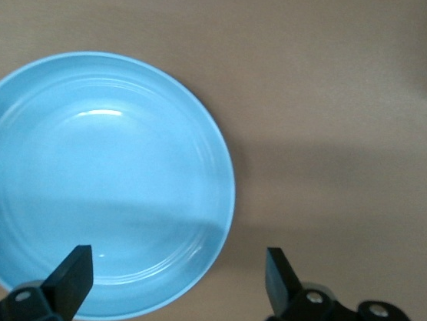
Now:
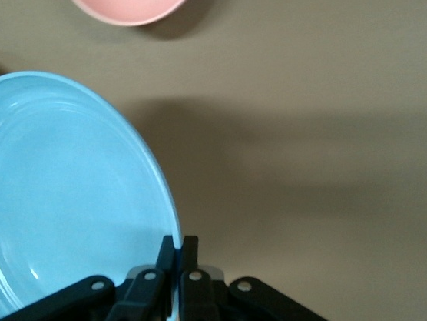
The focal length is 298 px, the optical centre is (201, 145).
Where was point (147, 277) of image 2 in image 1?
on the gripper
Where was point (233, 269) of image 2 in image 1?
out of view
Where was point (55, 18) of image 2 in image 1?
out of view
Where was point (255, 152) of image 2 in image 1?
out of view
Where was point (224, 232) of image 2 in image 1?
out of view
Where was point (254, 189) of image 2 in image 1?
out of view
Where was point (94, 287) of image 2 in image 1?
on the gripper
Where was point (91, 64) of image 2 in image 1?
out of view
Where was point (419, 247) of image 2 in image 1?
out of view
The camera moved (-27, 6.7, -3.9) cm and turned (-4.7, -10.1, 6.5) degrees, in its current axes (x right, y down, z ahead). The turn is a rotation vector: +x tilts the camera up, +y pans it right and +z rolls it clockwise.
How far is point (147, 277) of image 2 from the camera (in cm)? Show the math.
Same point in image 1: it moves with the camera, so can't triangulate
Estimated depth ~ 11.6 cm
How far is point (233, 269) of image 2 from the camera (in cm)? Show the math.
Same point in image 1: out of view, so can't triangulate
Estimated depth ~ 36.0 cm
